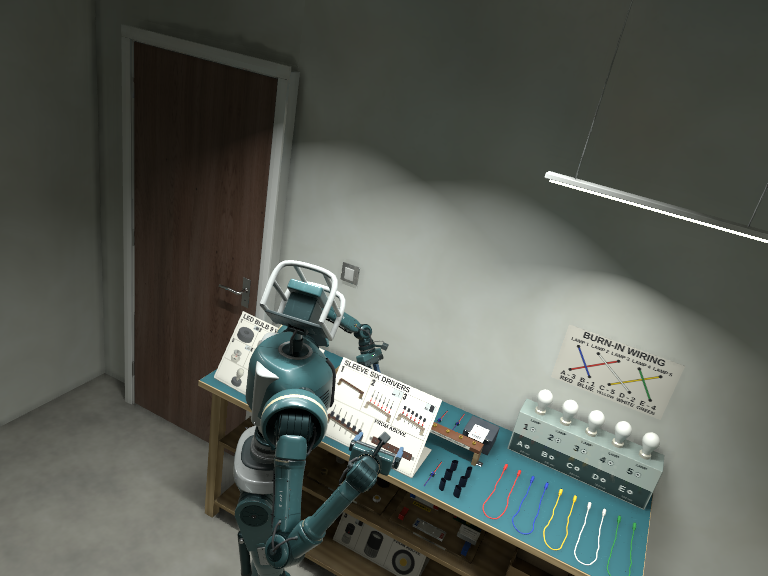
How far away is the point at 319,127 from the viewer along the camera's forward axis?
2514mm

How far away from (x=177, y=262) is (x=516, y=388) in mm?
1735

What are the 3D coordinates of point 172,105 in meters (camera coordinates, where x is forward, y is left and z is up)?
(2.695, 0.944, 0.814)

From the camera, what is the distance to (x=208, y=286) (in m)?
2.95

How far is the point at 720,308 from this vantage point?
2041 millimetres

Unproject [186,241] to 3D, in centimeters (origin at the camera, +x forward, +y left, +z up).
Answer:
(292.0, 95.5, 22.5)

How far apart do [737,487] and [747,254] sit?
2.889ft

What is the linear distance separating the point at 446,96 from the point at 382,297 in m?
0.89

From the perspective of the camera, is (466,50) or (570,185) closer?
(570,185)

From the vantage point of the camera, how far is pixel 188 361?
3189mm

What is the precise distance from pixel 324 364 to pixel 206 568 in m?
1.44

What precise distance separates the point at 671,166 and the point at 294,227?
5.083ft

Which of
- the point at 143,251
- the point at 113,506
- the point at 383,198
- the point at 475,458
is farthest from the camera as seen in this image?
the point at 143,251

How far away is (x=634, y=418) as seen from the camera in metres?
2.30

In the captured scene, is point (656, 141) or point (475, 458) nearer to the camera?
point (656, 141)

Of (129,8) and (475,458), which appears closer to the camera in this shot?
(475,458)

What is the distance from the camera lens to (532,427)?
2353mm

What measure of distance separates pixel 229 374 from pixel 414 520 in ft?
3.16

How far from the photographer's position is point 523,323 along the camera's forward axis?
2379mm

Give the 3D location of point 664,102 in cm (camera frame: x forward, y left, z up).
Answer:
(192.5, -89.4, 59.1)

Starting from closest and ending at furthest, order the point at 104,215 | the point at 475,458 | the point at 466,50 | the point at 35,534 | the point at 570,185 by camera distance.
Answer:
the point at 570,185 < the point at 466,50 < the point at 475,458 < the point at 35,534 < the point at 104,215

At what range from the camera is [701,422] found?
2.19 metres

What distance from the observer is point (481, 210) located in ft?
7.58
